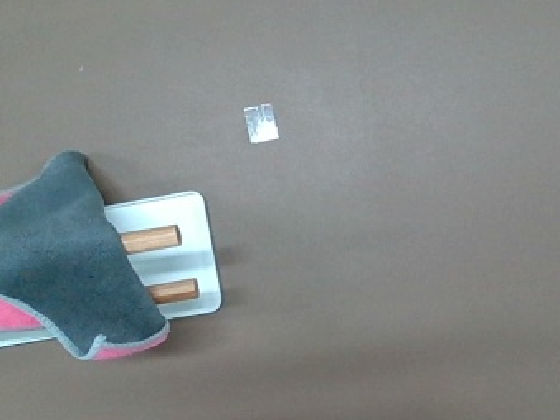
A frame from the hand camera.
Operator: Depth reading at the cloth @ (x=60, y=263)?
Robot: around 43.2cm
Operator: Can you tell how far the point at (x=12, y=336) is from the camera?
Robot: around 56.4cm
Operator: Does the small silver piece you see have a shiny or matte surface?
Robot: shiny
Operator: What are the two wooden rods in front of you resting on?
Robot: a white tray
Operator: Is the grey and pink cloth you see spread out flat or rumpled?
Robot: rumpled, with edges turned up
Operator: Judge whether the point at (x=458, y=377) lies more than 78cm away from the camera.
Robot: no
